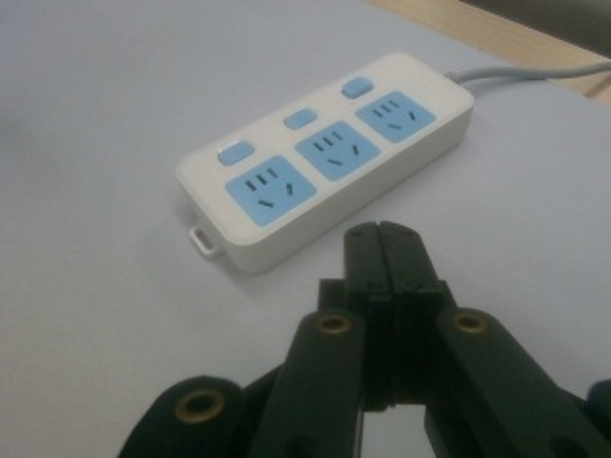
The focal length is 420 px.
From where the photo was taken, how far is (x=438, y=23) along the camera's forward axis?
1.267ft

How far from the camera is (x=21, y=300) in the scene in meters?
0.22

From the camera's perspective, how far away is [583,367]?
6.79 inches

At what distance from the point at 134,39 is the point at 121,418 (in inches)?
11.69

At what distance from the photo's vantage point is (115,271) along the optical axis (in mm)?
222

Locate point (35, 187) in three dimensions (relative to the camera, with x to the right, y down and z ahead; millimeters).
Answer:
(-160, -24, 260)

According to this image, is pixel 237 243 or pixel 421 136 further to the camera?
pixel 421 136

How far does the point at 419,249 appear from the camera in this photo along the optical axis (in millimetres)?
97

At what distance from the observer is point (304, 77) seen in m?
0.31

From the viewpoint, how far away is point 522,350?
6.2cm

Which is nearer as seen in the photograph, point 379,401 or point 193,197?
point 379,401

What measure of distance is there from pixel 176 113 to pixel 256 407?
0.27 meters

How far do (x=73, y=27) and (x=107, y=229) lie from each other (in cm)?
22.9

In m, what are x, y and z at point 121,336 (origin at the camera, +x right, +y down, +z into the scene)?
(-0.085, 0.050, 0.201)

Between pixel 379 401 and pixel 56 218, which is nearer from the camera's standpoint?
pixel 379 401

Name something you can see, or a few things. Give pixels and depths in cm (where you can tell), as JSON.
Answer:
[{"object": "cable", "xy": [606, 69]}, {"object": "power strip", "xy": [323, 176], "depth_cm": 20.8}]

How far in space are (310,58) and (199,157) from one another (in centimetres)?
14.9

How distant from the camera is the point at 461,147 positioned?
0.831 feet
